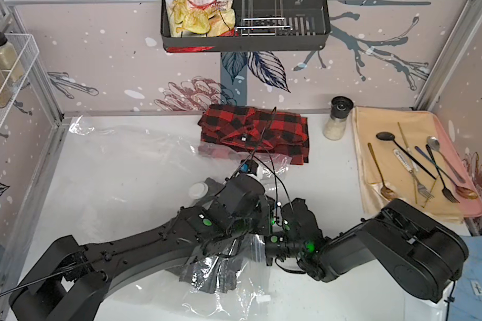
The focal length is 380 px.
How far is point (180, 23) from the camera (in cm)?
87.9
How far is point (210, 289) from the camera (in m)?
0.817
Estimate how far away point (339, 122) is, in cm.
112.1
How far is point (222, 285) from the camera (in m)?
0.821
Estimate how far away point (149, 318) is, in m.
0.849
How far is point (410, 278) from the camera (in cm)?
51.7
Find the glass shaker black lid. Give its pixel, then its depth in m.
(336, 126), 1.137 m
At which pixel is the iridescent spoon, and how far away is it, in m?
(463, 191), 1.019 m
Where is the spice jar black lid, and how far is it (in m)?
(0, 51), 0.814 m
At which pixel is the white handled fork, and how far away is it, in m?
(403, 159), 1.094 m
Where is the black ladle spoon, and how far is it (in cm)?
(385, 136), 116.3 cm
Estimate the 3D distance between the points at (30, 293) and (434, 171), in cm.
104.2
